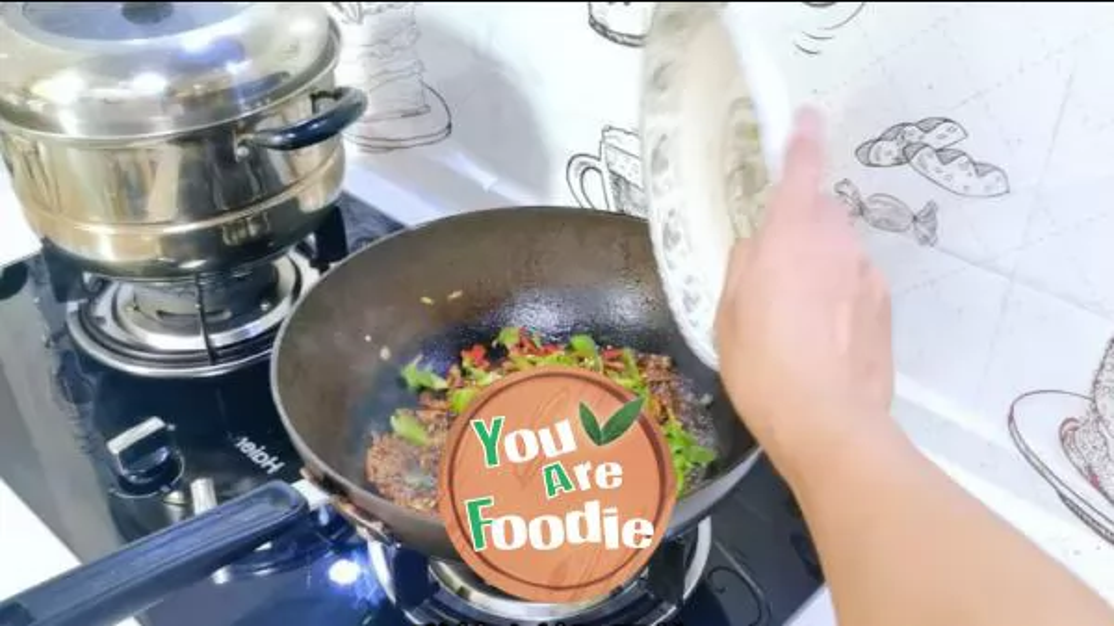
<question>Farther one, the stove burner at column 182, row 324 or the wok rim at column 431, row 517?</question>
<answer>the stove burner</answer>
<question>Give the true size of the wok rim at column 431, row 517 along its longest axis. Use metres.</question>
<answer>0.302 m</answer>
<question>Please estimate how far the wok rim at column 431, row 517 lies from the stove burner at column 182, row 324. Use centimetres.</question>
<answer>41.9 cm</answer>
